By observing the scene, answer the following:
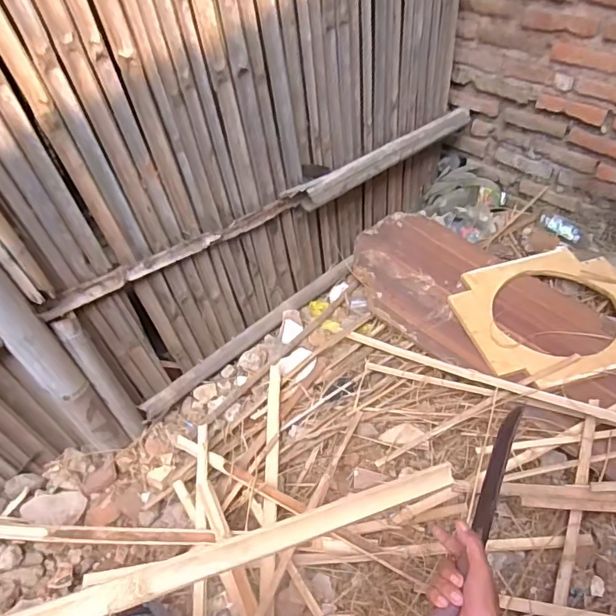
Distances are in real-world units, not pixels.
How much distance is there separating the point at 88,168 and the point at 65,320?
280 millimetres

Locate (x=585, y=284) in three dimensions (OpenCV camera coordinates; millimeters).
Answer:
(786, -52, 1329)

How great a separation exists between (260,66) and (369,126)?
401mm

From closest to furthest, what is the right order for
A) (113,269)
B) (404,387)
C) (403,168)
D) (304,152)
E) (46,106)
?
(46,106), (113,269), (404,387), (304,152), (403,168)

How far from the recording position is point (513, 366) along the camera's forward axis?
1149 mm

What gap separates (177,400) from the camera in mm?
1204

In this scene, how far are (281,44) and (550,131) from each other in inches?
34.68

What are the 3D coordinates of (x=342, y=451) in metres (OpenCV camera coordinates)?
(0.083, 0.339, 1.061)

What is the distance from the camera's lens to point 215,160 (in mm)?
1148

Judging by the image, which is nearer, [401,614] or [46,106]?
[401,614]

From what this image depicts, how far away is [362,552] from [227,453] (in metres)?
0.38

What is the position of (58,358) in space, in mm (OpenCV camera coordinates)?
(-479, 113, 984)

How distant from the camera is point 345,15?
124.8 centimetres

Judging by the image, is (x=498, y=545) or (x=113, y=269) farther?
(x=113, y=269)

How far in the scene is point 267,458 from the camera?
105.0 centimetres

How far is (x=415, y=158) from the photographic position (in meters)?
1.67

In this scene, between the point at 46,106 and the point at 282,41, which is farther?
the point at 282,41

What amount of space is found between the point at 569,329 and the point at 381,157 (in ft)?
2.27

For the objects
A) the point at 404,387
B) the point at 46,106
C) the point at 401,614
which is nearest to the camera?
the point at 401,614

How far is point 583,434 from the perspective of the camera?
97.1 cm

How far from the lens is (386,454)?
1.05 meters

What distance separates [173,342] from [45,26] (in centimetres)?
61.6

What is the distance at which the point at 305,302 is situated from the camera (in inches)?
57.86
